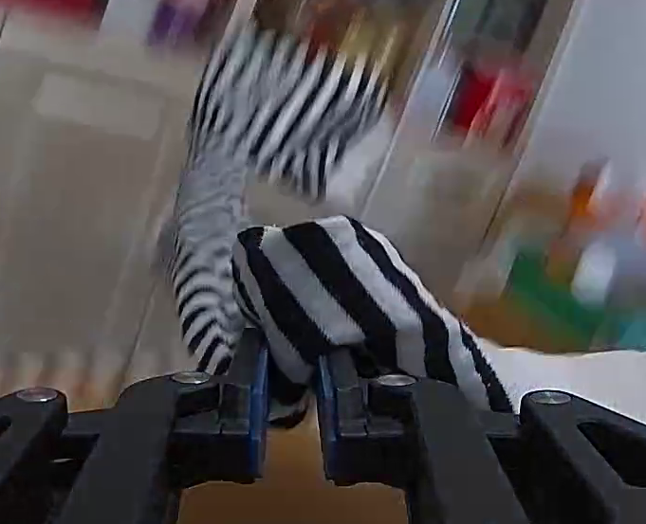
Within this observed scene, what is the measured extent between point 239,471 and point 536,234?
1.223 meters

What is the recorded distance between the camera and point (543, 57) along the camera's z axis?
5.590 ft

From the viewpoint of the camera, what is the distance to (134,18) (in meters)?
1.234

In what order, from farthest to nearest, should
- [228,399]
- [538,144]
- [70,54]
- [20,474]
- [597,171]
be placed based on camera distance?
[538,144]
[597,171]
[70,54]
[228,399]
[20,474]

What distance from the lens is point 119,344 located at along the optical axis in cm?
148.7

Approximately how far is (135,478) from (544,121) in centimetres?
176.4

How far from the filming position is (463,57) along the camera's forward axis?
162.9 cm

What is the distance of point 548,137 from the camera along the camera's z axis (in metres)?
1.691

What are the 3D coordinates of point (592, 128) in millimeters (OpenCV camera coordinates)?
(647, -307, 1589)

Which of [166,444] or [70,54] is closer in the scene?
[166,444]

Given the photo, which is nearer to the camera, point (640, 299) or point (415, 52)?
point (640, 299)

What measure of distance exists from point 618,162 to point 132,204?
988 millimetres

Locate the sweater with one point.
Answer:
(343, 287)

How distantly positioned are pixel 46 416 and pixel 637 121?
162.4cm

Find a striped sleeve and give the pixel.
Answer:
[277, 112]

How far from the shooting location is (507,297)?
1.266 meters

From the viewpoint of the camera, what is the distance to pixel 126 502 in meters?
0.071

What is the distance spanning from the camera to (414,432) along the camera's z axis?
9.3 cm

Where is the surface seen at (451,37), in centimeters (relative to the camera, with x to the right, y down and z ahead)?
(30.8, -52.7, 160.4)
